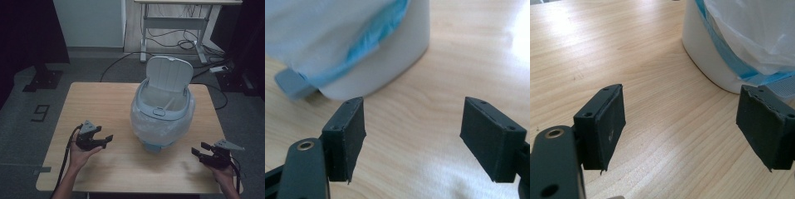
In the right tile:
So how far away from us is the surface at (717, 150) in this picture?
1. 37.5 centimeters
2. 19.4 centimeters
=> 2
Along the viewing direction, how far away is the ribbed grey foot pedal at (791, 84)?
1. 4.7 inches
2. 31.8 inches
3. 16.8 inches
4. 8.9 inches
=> 4
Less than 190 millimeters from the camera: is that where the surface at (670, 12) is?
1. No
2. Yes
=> 1
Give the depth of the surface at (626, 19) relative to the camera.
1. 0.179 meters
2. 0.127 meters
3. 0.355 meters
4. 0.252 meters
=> 3
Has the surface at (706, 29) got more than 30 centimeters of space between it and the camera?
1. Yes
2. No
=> 2
